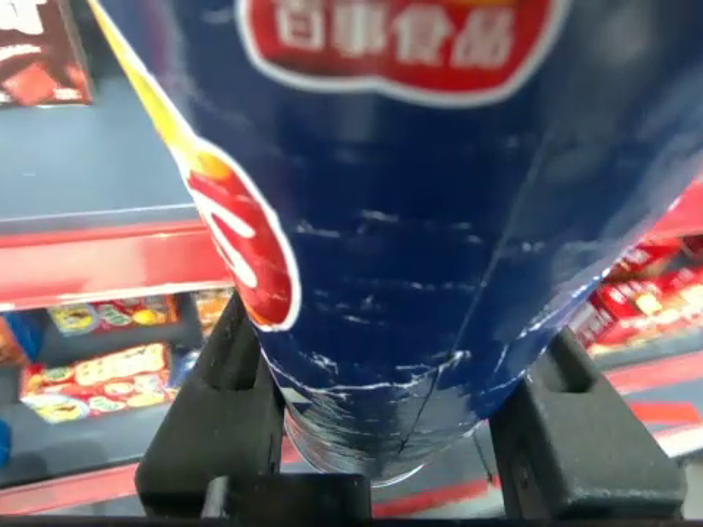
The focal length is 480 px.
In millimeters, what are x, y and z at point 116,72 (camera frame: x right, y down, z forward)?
(-145, -118, 290)

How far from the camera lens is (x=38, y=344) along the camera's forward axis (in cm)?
48.0

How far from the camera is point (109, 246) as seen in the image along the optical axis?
222 millimetres

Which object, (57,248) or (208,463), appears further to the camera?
(57,248)

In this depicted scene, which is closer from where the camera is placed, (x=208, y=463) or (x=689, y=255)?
(x=208, y=463)

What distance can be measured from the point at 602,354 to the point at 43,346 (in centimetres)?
64.9

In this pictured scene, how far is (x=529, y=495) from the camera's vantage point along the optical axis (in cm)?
7.5

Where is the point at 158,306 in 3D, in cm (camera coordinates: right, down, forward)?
(-20.8, 4.6, 51.0)

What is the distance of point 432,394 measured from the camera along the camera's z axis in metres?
0.070

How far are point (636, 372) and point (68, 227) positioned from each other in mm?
644

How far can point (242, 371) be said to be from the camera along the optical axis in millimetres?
83

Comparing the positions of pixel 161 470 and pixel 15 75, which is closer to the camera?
pixel 161 470

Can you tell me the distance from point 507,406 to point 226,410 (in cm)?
4.9

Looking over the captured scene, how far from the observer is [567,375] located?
3.31 inches

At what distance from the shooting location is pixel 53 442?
46.2 cm

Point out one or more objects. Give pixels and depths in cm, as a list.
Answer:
- held can (459, 191): 3.9 cm

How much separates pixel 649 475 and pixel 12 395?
0.568 metres

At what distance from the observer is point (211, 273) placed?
0.792ft
